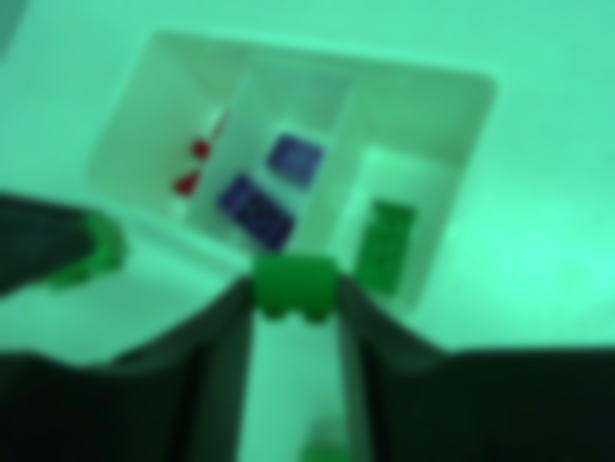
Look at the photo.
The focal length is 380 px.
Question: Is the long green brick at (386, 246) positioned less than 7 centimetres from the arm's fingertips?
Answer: No

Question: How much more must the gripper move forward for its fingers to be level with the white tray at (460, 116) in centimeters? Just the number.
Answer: 11.9

